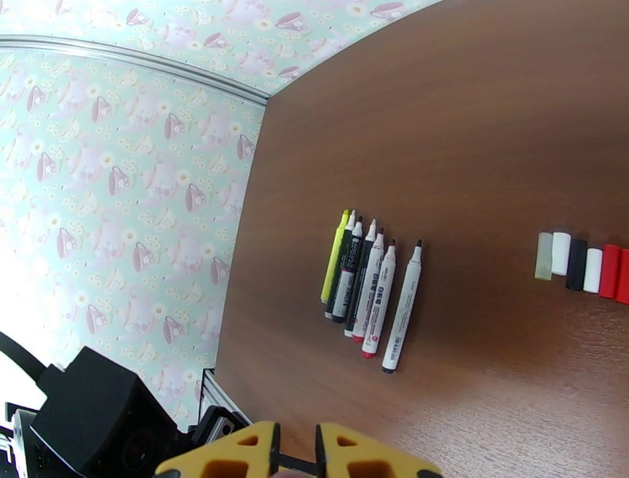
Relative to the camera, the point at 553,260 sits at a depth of 20.0 cm.
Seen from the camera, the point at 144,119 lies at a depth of 65.6 cm.
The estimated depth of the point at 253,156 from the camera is 75.9 cm.
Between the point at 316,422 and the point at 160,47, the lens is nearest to the point at 316,422.
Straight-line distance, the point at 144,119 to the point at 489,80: 71.0 cm.
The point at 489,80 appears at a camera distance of 27.0 cm.
